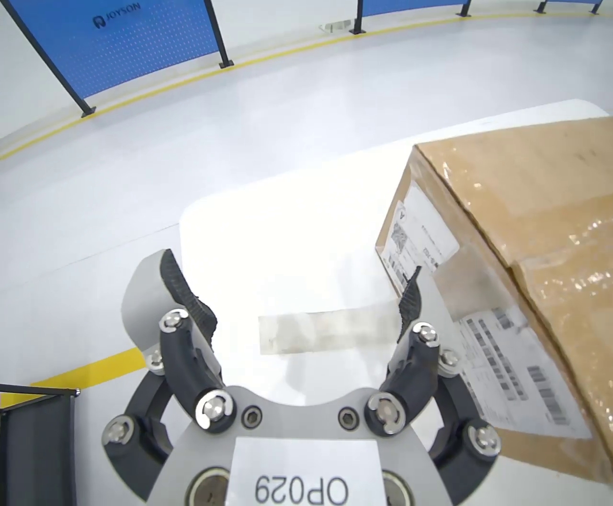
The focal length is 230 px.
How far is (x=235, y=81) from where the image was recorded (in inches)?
77.25

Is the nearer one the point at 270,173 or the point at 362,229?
the point at 362,229

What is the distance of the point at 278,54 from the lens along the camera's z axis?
2.18 metres

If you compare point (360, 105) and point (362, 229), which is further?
point (360, 105)

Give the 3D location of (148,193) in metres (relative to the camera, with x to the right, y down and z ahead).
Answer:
(-0.909, -0.397, 1.360)

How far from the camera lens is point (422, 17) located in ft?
7.91

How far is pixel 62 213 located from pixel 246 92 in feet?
5.26

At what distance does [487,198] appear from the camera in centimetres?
15.9

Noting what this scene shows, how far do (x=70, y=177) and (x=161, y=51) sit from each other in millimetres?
1423

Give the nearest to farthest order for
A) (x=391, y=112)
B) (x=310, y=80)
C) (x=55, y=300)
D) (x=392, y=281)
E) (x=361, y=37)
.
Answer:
(x=392, y=281)
(x=55, y=300)
(x=391, y=112)
(x=310, y=80)
(x=361, y=37)

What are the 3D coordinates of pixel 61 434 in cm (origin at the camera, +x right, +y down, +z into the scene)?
(-89.6, 66.4, 75.6)

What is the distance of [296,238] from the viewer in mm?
351

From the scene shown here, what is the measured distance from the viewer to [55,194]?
4.800 feet

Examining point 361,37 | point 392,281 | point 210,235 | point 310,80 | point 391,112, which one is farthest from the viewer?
point 361,37

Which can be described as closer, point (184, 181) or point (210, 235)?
point (210, 235)

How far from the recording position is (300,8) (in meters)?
2.04

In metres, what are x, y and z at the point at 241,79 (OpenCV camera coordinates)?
(-0.500, -1.600, 1.970)

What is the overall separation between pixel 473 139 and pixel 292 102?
187.5cm

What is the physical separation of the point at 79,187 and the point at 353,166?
1934mm

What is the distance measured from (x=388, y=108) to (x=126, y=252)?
1.89 meters

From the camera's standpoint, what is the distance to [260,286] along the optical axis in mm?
316

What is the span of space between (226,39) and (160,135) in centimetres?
128.0

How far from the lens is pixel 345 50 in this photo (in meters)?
2.10
